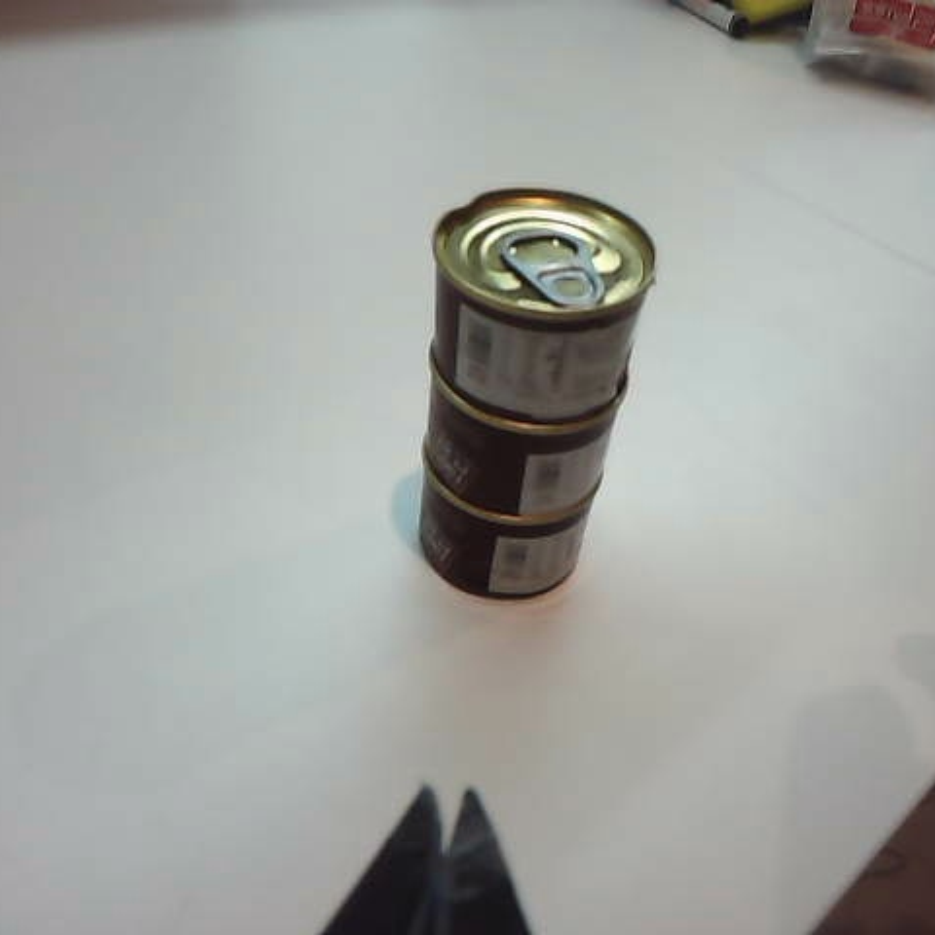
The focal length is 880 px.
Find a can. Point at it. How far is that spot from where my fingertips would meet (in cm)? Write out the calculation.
Where the fingertips would meet: pixel (446, 824), depth ≈ 9.5 cm
Can: pixel (544, 271), depth ≈ 20.9 cm
Forward = object depth − fingertip depth = 20.9 − 9.5 = 11.4 cm
Right of the fingertips ≈ 1.2 cm
Down from the fingertips ≈ -8.5 cm
Straight-line distance = √(forward² + right² + down²) = √(11.4² + 1.2² + (-8.5)²) = 14.3 cm
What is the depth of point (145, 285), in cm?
35.9
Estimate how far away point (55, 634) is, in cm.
23.9
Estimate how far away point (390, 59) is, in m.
0.580
